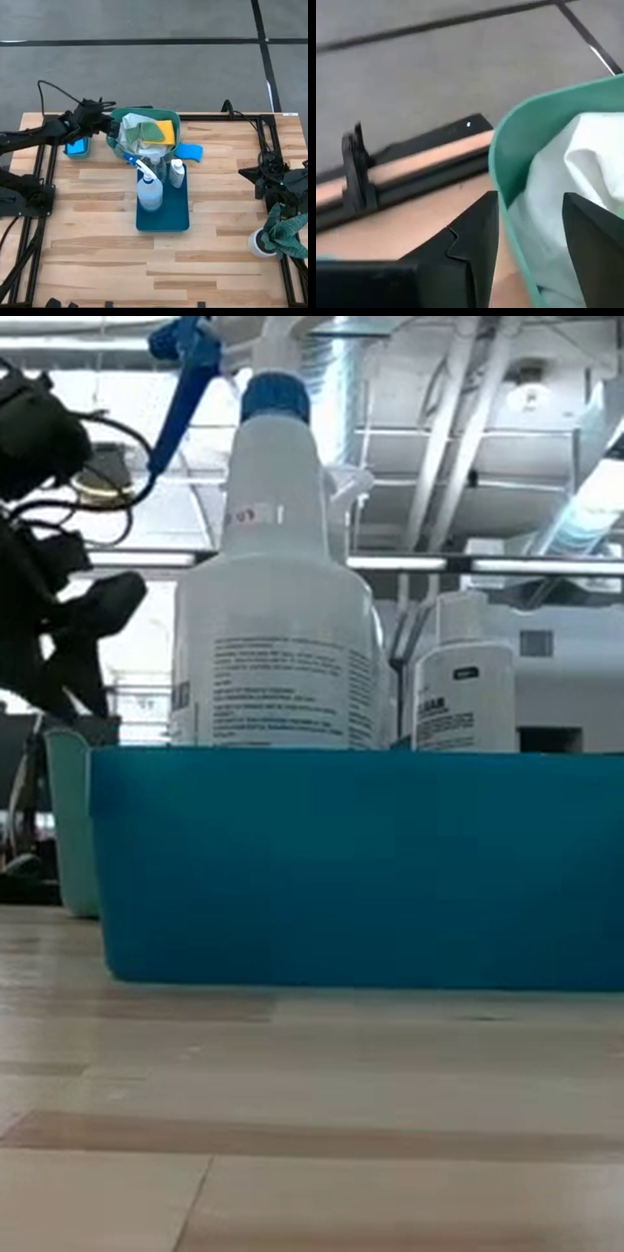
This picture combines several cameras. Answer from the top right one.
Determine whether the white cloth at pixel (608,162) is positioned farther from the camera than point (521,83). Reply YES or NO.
NO
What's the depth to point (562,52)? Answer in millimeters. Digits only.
1588
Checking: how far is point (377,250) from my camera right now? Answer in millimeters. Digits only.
238
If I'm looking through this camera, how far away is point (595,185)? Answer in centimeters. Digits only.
17.0
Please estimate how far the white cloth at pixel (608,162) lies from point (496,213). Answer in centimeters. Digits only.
11.3
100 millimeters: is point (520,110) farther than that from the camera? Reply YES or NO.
YES
